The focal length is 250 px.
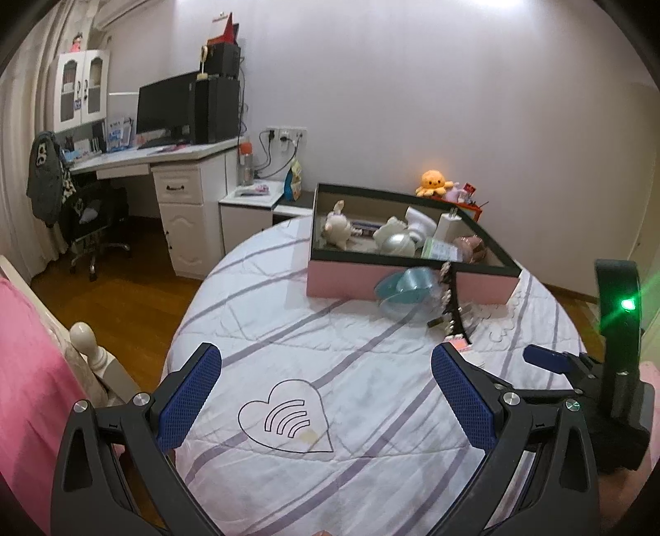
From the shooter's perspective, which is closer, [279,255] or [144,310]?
[279,255]

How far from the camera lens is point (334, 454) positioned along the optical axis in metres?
0.14

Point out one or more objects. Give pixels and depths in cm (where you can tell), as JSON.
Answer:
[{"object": "black Eiffel tower model", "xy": [453, 304], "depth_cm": 23.8}, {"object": "chair", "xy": [86, 218]}, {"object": "monitor", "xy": [164, 107], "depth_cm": 111.2}, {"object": "teal roll", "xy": [403, 287], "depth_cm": 25.1}, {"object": "orange plush", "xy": [434, 180], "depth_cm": 120.9}]

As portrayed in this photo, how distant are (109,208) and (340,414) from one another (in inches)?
73.21

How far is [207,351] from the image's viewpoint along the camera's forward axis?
0.314 ft

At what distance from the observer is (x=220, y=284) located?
273 millimetres

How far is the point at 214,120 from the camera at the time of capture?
1.04m

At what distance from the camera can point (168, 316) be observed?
1.10 metres

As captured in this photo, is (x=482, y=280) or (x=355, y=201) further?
(x=355, y=201)

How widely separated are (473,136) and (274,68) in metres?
1.23

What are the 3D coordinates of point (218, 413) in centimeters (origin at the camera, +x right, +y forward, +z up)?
(-7.7, 15.4, -10.5)

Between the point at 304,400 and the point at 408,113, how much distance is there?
148.4cm

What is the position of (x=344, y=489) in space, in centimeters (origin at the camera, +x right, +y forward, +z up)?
(1.3, 11.8, -14.0)

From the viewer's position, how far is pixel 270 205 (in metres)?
1.20

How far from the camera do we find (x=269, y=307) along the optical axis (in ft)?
0.82

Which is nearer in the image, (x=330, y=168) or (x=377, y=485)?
(x=377, y=485)

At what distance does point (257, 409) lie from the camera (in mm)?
162

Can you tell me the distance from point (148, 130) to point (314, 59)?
1.15 meters
